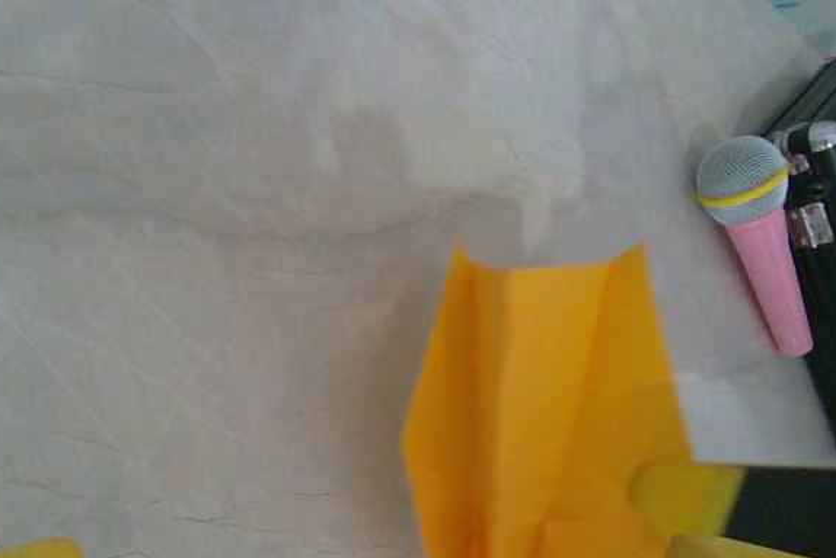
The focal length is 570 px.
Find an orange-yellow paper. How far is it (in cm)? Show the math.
Pixel: (545, 397)
Edges: (413, 495), (684, 433)
Size in pixels = √((684 - 413)² + (495 - 433)²) = 278 px
Real size ≈ 9.7 cm
Depth = focal length × real size / size in pixels = 570 × 9.7 / 278 = 19.9 cm
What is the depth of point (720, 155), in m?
0.371
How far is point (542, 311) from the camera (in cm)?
19.4
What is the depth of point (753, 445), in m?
0.417
